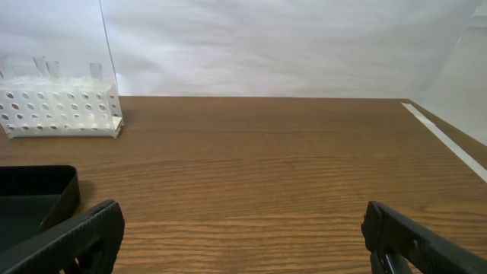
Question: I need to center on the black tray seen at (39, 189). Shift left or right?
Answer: Left

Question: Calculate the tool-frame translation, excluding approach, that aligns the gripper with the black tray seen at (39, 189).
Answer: 26.5 cm left, 13.5 cm down

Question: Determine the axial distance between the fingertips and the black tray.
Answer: 17.2 cm

